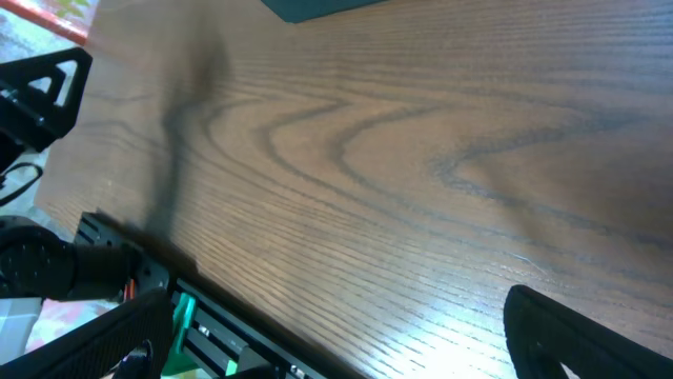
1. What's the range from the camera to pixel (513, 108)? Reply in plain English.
The camera sees pixel (513, 108) at a depth of 0.220 metres.
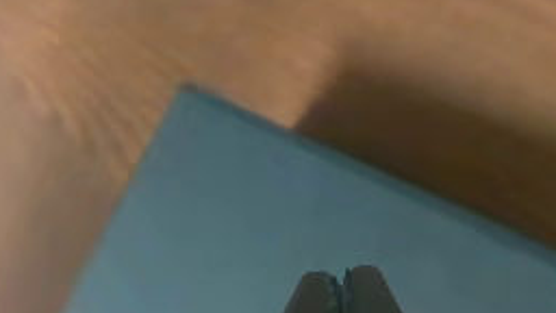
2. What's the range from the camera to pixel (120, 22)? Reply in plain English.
The camera sees pixel (120, 22) at a depth of 0.532 metres.
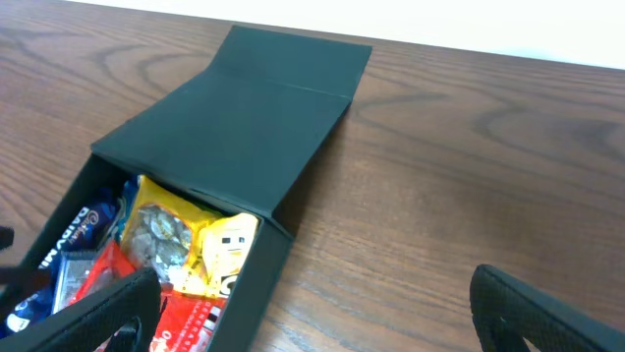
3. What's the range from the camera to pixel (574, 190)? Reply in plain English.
The camera sees pixel (574, 190) at a depth of 0.282 metres.
